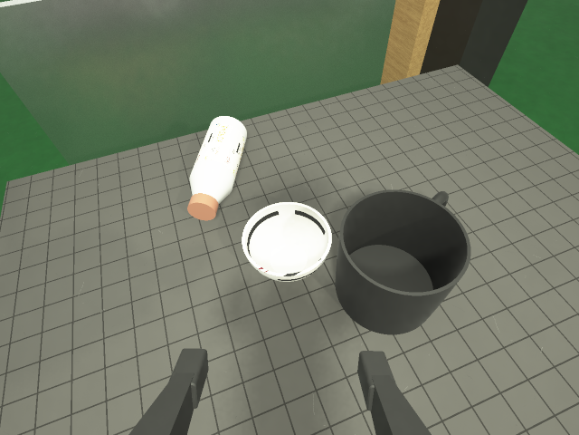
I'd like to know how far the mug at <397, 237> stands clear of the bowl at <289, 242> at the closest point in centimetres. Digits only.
0.7
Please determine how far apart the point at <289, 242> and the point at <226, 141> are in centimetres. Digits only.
14.0
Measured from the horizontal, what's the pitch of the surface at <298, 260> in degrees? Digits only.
0
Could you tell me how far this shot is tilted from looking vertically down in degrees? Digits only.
38
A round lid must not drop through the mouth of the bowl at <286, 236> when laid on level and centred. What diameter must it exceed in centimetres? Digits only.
7.6
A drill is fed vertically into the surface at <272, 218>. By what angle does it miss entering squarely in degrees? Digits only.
70
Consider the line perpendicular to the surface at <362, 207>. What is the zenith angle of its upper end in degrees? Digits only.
89
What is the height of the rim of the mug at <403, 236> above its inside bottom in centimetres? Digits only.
7.9
